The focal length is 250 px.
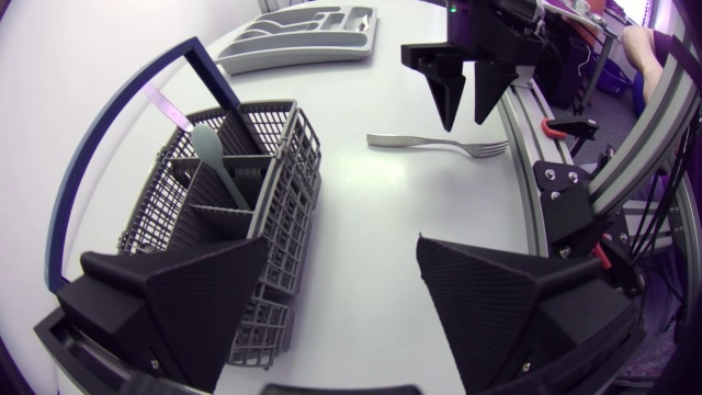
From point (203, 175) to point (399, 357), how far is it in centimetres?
24.2

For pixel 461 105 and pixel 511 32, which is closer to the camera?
pixel 511 32

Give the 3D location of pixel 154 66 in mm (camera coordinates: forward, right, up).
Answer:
(121, -127, 77)

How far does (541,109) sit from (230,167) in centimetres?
41.5

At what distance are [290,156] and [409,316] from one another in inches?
7.21

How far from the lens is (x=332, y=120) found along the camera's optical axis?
364 mm

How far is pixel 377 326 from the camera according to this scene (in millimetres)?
204

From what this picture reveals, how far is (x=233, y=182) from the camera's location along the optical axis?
218 mm

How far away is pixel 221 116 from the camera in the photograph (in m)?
0.243

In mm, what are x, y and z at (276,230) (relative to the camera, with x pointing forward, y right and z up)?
(173, -46, -38)

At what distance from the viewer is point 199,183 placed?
188mm

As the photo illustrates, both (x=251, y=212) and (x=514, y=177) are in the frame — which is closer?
(x=251, y=212)

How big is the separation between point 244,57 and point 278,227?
0.436m

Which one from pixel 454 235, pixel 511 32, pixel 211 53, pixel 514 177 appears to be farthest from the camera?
pixel 211 53

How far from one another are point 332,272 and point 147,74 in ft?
0.784

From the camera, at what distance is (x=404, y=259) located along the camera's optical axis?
0.777ft

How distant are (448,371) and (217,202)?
0.887 feet

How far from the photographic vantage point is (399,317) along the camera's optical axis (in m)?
0.205

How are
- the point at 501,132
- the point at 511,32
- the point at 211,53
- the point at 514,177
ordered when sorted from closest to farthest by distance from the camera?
the point at 511,32, the point at 514,177, the point at 501,132, the point at 211,53

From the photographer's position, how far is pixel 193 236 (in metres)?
0.177

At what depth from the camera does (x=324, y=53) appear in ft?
1.406

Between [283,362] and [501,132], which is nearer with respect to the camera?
[283,362]

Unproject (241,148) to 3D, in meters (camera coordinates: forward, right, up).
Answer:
(0.250, -0.105, 0.032)
